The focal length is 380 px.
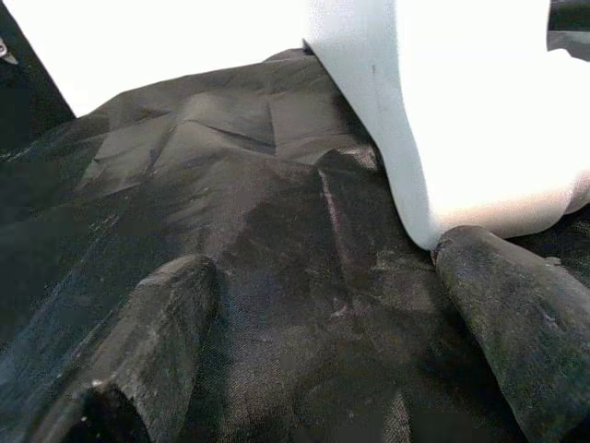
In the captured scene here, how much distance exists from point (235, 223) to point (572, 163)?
0.367 feet

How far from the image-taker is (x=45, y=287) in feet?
0.539

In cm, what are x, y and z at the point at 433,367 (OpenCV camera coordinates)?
(3.5, 3.7, 9.5)

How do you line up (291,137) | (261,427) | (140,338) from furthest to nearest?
(291,137) > (261,427) > (140,338)

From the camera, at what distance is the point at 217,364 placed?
0.339ft

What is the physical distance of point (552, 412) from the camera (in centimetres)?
6.1

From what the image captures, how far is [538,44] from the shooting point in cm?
10.9

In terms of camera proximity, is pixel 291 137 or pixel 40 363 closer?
pixel 40 363

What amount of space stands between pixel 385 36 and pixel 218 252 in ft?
0.305

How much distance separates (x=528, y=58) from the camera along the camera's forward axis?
10.9 cm

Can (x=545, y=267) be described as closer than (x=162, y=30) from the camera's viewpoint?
Yes

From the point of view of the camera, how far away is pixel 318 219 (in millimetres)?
147

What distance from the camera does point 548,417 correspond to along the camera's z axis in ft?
0.201

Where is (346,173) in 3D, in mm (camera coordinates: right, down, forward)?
(22, -21, 168)

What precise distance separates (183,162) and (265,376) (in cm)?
14.4

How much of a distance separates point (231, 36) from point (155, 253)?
0.518 meters

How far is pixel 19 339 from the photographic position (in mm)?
136

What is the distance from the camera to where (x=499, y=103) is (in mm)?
109

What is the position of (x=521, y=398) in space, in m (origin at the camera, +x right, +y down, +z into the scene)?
(0.041, 0.032, 0.068)

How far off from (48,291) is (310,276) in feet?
0.387

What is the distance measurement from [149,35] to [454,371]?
61.9cm

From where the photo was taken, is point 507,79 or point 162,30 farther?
point 162,30

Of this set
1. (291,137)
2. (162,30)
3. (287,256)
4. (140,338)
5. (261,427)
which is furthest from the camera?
(162,30)
